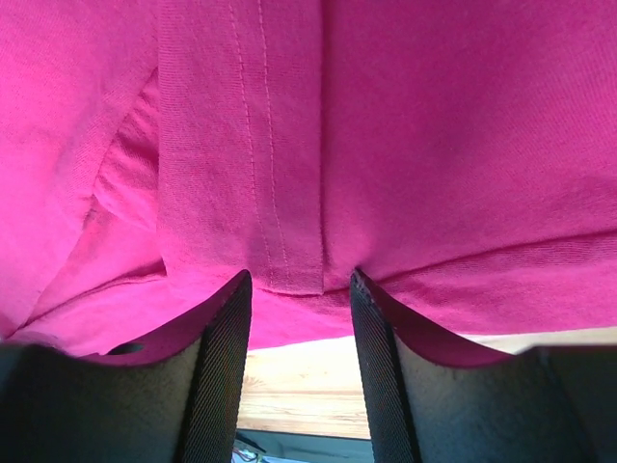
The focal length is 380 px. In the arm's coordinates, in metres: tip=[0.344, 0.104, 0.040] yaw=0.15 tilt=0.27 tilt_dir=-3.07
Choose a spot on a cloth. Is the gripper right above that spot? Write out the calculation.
Cloth: pixel (420, 144)
Where the gripper would land: (307, 262)
Error right in the picture ≈ 0.032 m
Error up in the picture ≈ 0.062 m
Picture right, in the arm's axes = (cos(yaw), sin(yaw)) = (cos(0.15), sin(0.15)) = (0.989, 0.149)
Picture up, in the arm's axes = (-sin(yaw), cos(yaw)) = (-0.149, 0.989)
Move = error right × picture right + error up × picture up = 0.032 × (0.989, 0.149) + 0.062 × (-0.149, 0.989) = (0.022, 0.066) m
Target = tip + move = (0.344, 0.104) + (0.022, 0.066) = (0.366, 0.170) m
Distance to move = √(0.022² + 0.066²) = 0.070 m
Lined up (within 0.02 m)? 0.070 ≥ 0.02, so no
